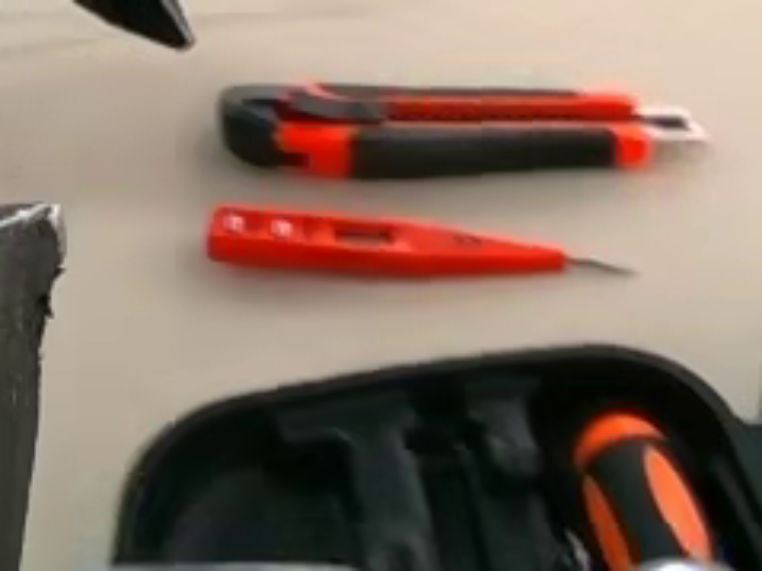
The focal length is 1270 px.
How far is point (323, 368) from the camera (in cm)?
33.8
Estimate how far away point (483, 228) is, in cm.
38.0
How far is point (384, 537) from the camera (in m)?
0.266
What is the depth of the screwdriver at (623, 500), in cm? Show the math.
Real span ≈ 2.2 cm
Edges: (588, 515), (682, 477)
Span in the image = √((682 − 588)² + (515 − 477)²) = 101 px
Distance = focal length × real span ÷ span in the image = 1270 × 2.2 ÷ 101 = 27.7 cm
